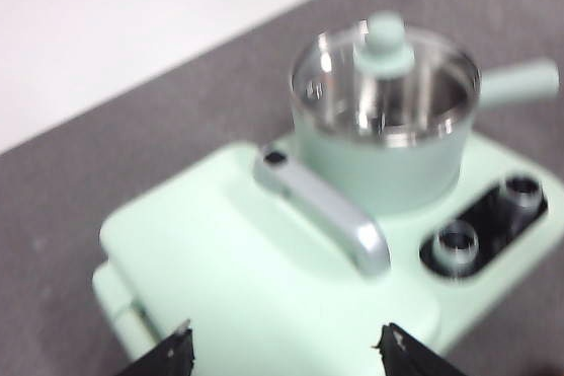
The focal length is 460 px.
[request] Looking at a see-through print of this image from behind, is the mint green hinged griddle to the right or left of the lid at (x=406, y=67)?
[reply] Right
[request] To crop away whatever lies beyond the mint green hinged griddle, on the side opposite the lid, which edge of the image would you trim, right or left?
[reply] Left
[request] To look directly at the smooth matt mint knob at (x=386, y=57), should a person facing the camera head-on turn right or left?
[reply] Left
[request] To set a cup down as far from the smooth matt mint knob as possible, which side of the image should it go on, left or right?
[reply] Left
